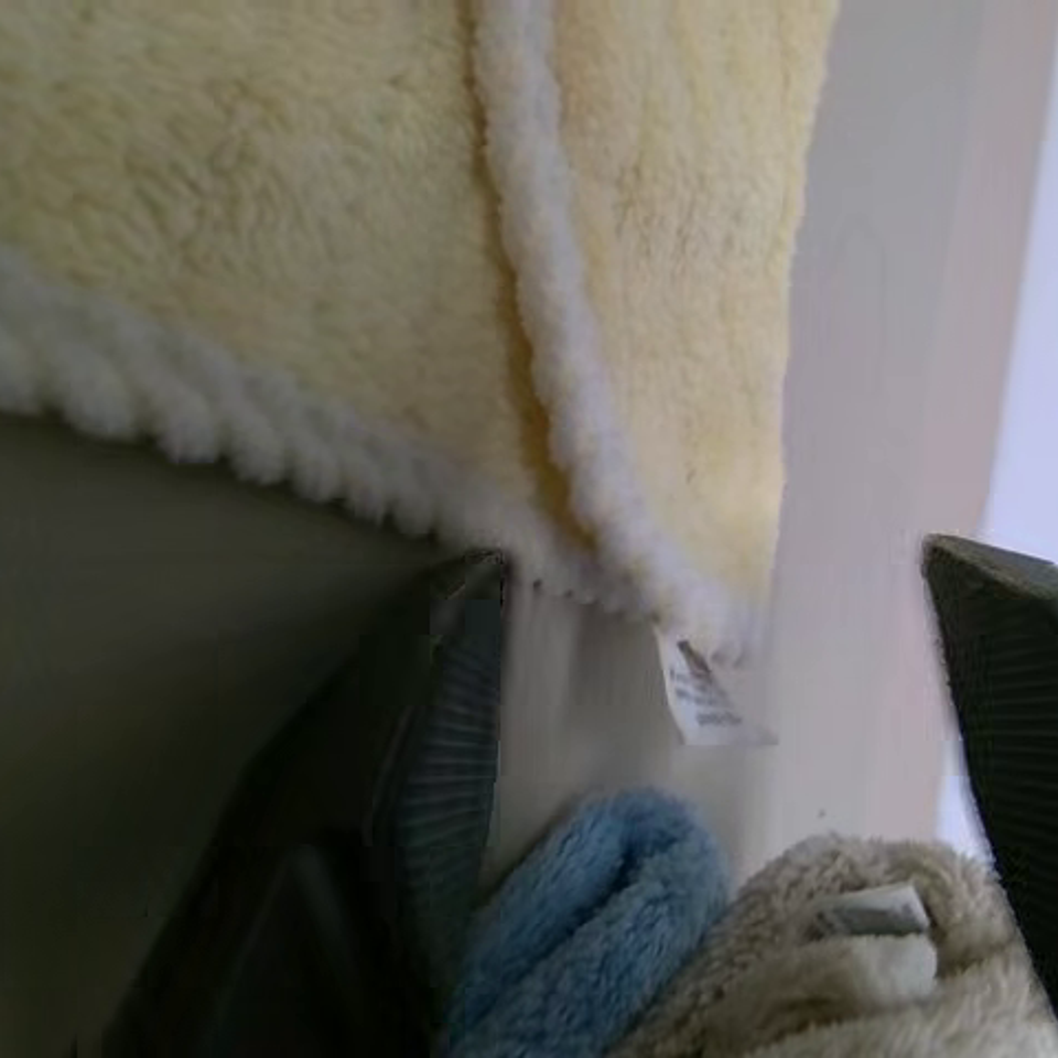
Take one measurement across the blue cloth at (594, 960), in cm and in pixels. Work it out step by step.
Real size ≈ 2.0 cm
Edge pixels: (506, 881), (647, 1007)
Size in pixels = sqrt((647 - 506)^2 + (1007 - 881)^2) = 189 px
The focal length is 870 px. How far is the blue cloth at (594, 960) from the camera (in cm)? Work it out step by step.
Depth = focal length * real size / size in pixels = 870 * 2.0 / 189 = 9.2 cm
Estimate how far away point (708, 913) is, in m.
0.104
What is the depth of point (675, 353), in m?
0.120
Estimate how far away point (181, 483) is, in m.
0.068
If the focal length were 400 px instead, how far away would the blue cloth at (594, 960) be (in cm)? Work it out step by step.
Depth = focal length * real size / size in pixels = 400 * 2.0 / 189 = 4.2 cm
